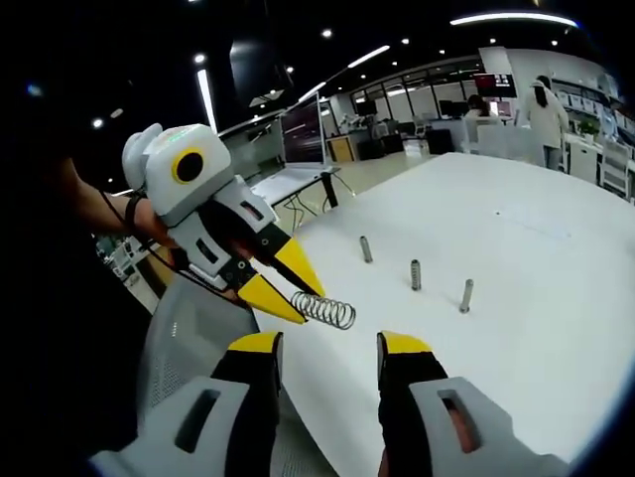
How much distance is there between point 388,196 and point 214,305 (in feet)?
1.989

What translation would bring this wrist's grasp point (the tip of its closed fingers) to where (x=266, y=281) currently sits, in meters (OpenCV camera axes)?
(-0.045, -0.035, 0.012)

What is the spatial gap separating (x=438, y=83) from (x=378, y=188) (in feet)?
18.670

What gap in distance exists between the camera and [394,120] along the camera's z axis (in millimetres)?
4593

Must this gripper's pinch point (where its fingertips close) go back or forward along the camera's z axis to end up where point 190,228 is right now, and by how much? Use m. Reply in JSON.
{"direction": "forward", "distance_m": 0.020}

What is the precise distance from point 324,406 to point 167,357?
211 mm

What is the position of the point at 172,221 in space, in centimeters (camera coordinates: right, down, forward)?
(-12.2, -1.7, 13.4)

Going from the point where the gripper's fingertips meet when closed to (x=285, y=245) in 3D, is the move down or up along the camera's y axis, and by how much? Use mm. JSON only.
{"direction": "up", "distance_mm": 59}

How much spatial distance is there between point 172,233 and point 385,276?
13.31 inches

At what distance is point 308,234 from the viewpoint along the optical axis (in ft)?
2.034

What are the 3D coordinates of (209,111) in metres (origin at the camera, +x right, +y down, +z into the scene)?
(-2.809, -3.168, 3.781)

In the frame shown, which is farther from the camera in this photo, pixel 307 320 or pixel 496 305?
pixel 496 305

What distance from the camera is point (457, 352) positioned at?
0.662 ft

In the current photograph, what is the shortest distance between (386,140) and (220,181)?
5277 millimetres

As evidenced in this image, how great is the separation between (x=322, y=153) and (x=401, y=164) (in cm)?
371.1

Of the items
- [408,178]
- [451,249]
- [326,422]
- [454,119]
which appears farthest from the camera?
[454,119]

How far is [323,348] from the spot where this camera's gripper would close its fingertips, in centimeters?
18.3

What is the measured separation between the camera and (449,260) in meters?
0.342

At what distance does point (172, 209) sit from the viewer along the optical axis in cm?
12.6

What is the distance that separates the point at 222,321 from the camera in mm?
324

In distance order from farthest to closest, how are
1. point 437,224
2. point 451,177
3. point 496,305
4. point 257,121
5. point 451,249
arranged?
point 257,121
point 451,177
point 437,224
point 451,249
point 496,305

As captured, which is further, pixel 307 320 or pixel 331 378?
pixel 331 378

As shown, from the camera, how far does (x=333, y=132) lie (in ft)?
17.596

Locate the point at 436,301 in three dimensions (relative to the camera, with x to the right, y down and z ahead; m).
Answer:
(0.170, 0.091, 0.283)

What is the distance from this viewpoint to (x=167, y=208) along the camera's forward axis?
122mm

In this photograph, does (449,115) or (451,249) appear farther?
(449,115)

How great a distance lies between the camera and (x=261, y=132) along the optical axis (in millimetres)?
5334
